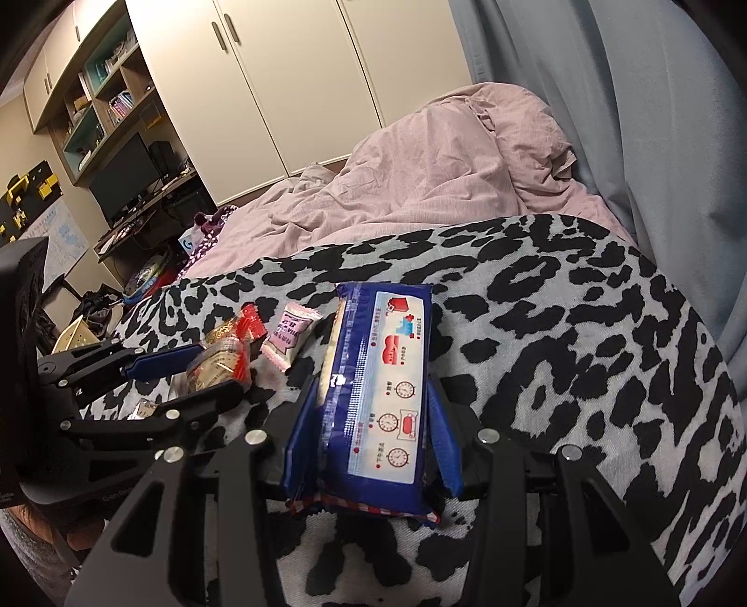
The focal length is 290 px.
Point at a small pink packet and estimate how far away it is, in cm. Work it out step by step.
Location: (297, 323)
Edge pixels: (271, 361), (306, 307)
Size in pixels = √((306 - 271)² + (361 - 307)²) = 64 px
Physical size ≈ 4.3 cm
Distance from the camera = focal length · physical size / size in pixels = 290 · 4.3 / 64 = 19.5 cm
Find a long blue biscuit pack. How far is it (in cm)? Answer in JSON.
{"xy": [372, 386], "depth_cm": 11.0}
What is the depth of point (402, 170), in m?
0.634
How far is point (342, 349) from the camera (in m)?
0.122
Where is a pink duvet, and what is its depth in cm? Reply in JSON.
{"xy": [483, 152], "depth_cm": 53.2}
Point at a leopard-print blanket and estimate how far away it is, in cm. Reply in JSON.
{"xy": [561, 334], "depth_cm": 13.4}
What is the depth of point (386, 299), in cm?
14.0
